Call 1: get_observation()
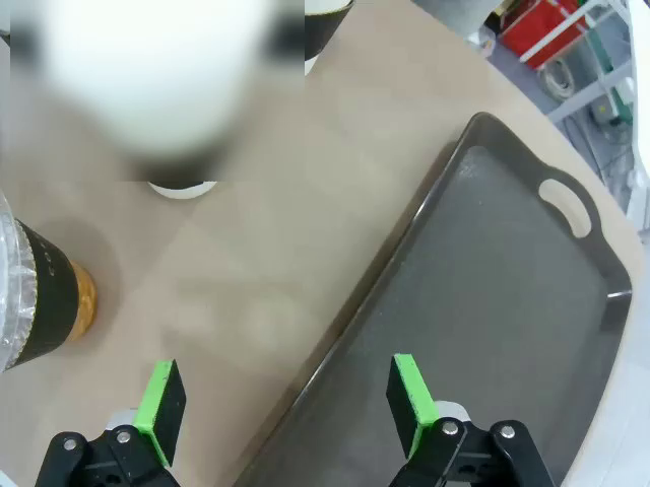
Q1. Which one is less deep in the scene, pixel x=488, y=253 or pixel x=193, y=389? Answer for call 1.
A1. pixel x=193, y=389

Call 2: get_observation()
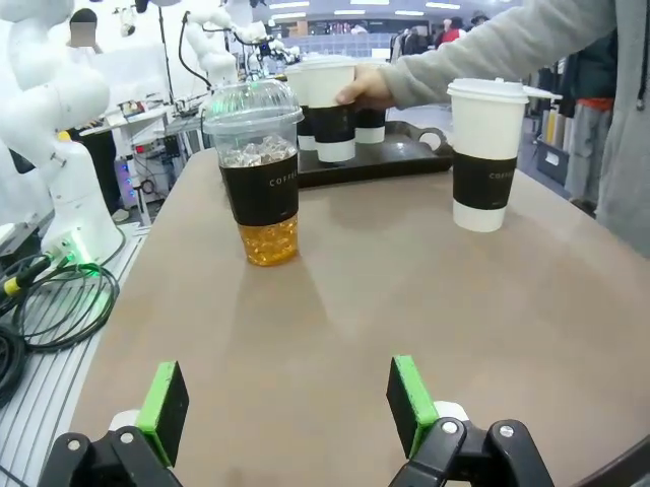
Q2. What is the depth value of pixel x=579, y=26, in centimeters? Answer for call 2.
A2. around 36.0cm

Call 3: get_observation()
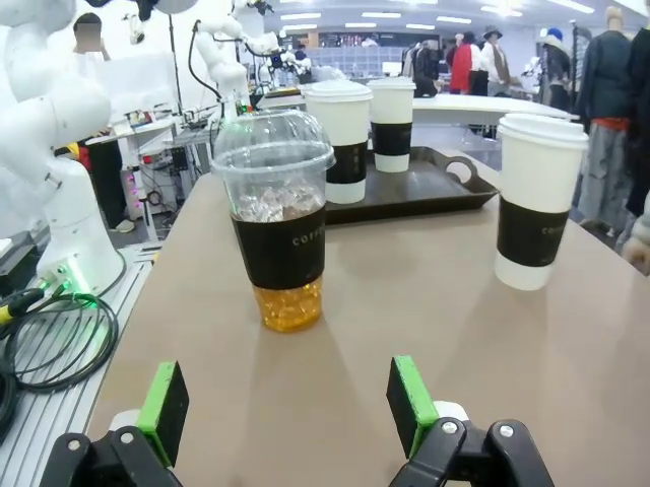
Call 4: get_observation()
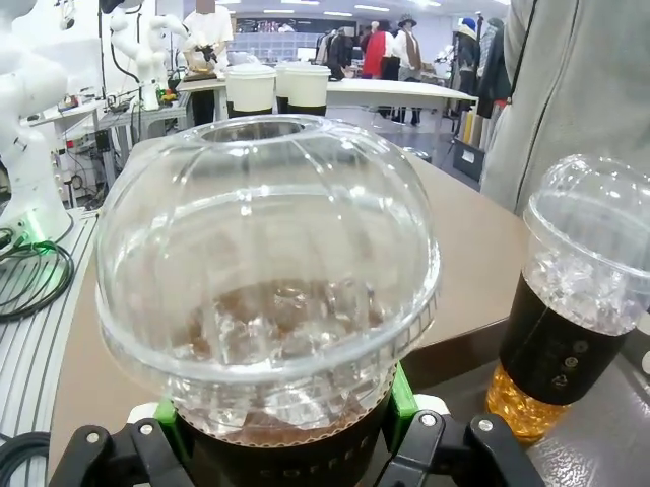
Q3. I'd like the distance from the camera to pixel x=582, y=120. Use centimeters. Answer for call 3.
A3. around 206.6cm

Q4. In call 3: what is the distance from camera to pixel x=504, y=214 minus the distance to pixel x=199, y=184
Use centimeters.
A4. around -36.6cm

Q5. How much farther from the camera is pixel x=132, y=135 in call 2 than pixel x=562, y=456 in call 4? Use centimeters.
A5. 213.0cm

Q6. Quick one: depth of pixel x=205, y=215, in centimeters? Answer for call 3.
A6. around 55.1cm

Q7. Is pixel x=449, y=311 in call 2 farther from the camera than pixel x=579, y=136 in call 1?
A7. no

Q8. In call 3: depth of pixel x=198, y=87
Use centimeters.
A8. around 236.7cm

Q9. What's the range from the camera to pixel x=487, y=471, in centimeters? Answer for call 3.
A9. around 9.2cm

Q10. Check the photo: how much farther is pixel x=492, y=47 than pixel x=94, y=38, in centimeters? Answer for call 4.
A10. around 40.9cm

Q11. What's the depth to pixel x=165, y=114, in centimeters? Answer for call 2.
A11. around 220.6cm

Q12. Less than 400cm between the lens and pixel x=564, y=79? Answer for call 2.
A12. yes

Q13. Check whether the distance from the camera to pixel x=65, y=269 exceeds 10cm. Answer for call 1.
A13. yes

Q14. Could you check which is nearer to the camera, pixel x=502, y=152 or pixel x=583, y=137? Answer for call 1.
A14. pixel x=502, y=152

